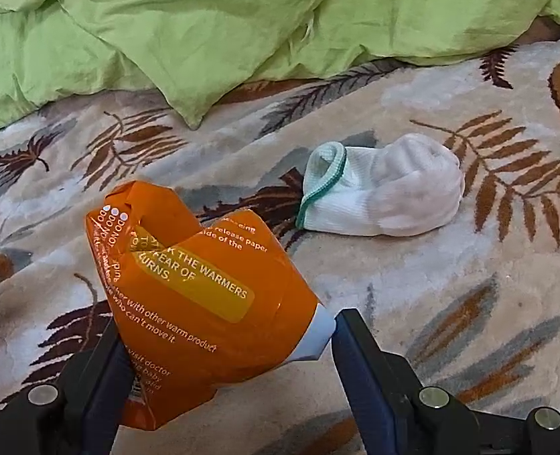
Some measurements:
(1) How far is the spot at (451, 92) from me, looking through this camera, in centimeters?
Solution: Roughly 34.8 centimeters from the viewpoint.
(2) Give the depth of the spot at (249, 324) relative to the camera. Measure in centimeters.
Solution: Looks like 10.6 centimeters.
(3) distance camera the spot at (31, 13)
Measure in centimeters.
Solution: The camera is 39.1 centimeters from the spot at (31, 13).
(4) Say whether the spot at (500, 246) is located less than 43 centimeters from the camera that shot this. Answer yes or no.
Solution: yes
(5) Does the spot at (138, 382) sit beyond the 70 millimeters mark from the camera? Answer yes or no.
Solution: yes
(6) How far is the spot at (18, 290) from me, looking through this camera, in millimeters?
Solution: Estimated at 244 millimeters.
